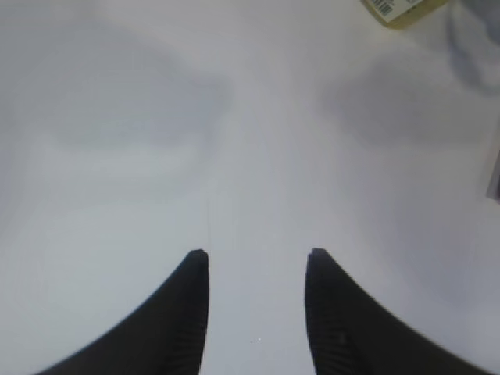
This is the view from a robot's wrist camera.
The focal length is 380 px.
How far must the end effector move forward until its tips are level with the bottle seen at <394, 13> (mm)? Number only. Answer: 155
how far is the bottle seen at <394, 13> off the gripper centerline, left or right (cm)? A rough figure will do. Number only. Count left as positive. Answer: -8
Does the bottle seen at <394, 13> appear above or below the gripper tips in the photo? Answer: above
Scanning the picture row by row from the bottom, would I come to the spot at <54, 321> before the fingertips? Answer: yes
